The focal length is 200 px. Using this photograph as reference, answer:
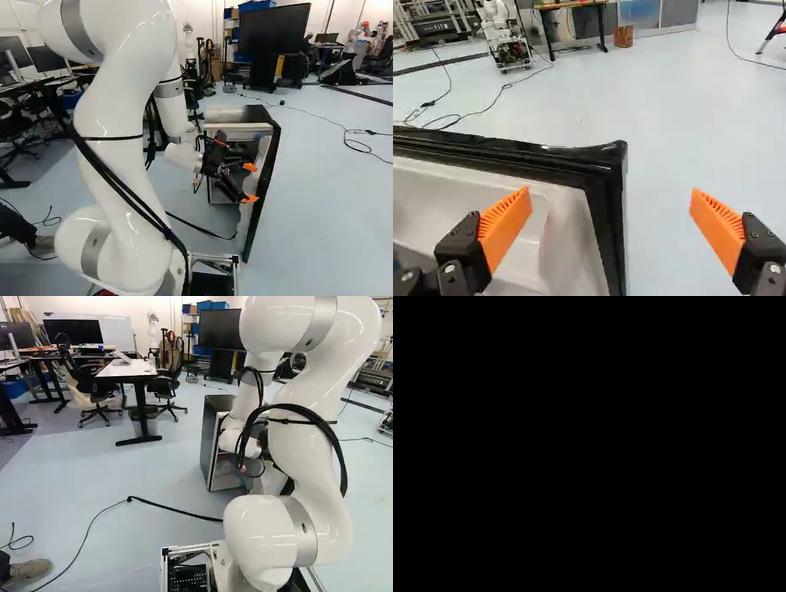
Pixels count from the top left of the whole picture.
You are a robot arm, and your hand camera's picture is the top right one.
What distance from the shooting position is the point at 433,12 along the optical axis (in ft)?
17.598

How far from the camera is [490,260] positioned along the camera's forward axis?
0.424 feet

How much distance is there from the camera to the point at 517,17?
3085 mm

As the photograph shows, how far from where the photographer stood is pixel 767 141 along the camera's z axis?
1277 millimetres

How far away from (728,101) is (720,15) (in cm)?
480.1

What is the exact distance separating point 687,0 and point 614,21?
4.830 ft

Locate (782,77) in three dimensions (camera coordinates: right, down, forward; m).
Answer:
(2.081, -0.758, 1.969)

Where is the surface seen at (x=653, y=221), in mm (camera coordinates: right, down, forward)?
(313, 360, 977)

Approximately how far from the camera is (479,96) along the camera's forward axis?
252.2 centimetres

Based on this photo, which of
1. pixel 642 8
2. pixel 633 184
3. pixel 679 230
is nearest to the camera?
pixel 679 230

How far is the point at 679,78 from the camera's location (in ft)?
7.375

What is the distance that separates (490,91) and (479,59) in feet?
5.595

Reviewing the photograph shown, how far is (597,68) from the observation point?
2828 millimetres

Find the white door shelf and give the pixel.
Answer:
(535, 239)

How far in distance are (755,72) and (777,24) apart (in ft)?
2.665

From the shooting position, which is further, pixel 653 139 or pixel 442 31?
pixel 442 31

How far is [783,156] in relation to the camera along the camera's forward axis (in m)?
1.153

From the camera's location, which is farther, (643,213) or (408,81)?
(408,81)
